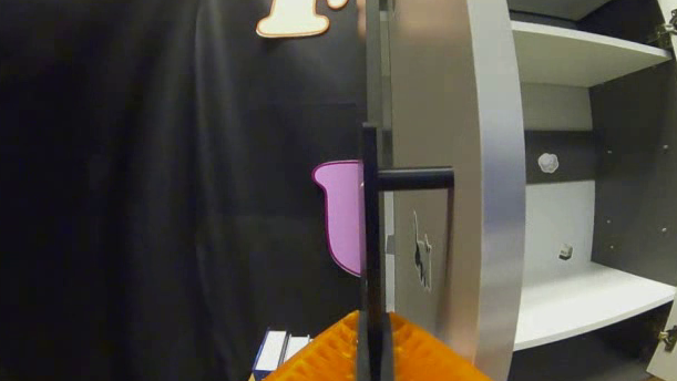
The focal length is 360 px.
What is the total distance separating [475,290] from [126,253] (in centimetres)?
62.8

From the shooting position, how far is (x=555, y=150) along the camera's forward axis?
1.819 ft

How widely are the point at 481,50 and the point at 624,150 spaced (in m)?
0.530

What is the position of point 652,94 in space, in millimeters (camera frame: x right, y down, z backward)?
(461, -150, -352)

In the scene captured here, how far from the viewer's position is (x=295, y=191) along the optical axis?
2.327 ft

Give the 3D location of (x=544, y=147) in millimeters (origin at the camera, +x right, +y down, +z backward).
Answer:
(369, -81, -554)

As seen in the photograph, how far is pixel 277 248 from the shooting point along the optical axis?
28.19 inches

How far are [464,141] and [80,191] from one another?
0.563 m

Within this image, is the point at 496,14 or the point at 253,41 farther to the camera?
the point at 253,41

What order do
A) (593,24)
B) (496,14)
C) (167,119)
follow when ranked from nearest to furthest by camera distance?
(496,14) < (593,24) < (167,119)

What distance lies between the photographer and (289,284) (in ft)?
2.369

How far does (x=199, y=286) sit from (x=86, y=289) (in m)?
0.295

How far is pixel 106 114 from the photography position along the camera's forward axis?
20.20 inches

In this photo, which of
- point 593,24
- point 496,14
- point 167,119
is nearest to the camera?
point 496,14

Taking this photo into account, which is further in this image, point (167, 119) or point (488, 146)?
point (167, 119)

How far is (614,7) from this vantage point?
375 millimetres

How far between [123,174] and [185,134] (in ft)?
0.582

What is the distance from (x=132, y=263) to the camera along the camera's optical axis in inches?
22.71

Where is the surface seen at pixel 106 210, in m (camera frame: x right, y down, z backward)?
(-0.403, 0.050, -0.521)

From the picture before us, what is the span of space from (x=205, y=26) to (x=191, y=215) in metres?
0.475

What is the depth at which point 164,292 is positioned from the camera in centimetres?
65.7

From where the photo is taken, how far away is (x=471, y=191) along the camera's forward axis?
0.450 feet

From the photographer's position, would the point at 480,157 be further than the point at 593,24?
No
